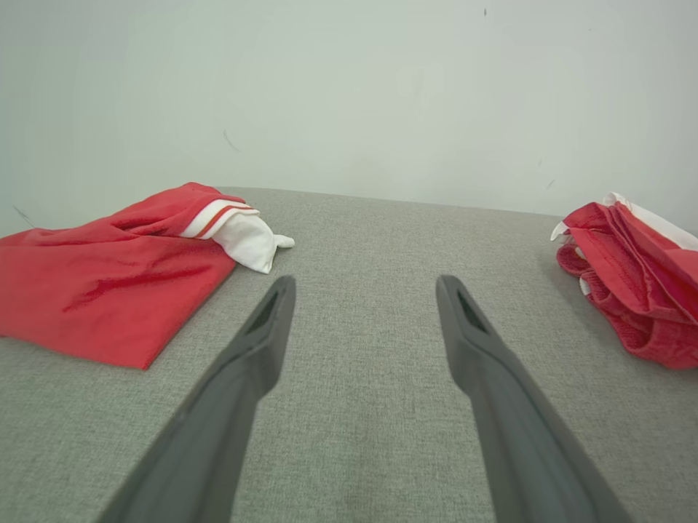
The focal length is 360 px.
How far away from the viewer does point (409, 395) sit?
0.203m

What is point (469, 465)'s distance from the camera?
17.4 cm

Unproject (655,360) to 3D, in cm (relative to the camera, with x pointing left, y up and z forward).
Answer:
(-20.1, -6.5, 22.2)

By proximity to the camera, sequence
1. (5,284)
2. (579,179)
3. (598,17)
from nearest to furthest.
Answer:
(5,284)
(598,17)
(579,179)

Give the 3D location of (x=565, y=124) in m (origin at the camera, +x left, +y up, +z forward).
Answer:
(-0.351, 0.223, 0.553)

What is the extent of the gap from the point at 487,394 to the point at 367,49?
22.13 inches

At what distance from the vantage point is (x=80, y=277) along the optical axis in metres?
0.219

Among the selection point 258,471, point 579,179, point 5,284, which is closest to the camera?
point 258,471

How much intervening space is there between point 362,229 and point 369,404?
0.197 metres

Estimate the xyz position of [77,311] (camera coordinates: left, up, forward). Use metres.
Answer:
(0.162, -0.030, 0.213)

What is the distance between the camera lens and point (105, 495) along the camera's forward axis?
15.8cm

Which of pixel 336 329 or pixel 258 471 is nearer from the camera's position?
pixel 258 471

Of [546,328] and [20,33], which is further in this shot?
[20,33]

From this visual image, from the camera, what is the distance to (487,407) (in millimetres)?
70

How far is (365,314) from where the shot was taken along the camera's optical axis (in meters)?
0.252

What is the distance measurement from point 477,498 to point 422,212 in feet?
1.002

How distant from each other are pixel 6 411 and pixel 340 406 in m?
0.182

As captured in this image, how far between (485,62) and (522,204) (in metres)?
0.251

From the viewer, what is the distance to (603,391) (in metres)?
0.209

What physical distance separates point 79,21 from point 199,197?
51.4cm

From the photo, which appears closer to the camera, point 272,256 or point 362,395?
point 362,395

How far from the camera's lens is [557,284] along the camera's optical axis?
293 millimetres

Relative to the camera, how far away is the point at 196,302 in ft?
0.807
